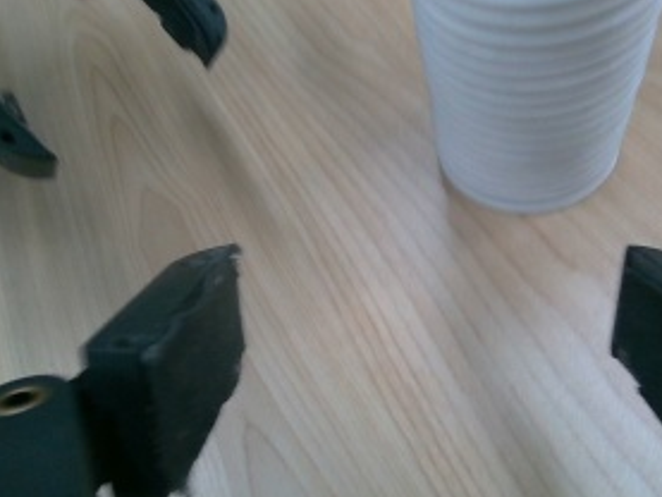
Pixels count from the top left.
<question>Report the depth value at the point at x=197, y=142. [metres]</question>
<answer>0.26 metres.</answer>
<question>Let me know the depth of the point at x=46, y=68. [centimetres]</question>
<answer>32 centimetres.</answer>
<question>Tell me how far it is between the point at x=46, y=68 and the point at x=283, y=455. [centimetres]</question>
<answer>27 centimetres.</answer>
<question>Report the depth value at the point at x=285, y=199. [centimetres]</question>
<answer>23 centimetres.</answer>
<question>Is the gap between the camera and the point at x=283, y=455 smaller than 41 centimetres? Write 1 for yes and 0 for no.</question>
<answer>1</answer>
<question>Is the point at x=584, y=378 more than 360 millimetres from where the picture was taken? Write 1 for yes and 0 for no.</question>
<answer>0</answer>
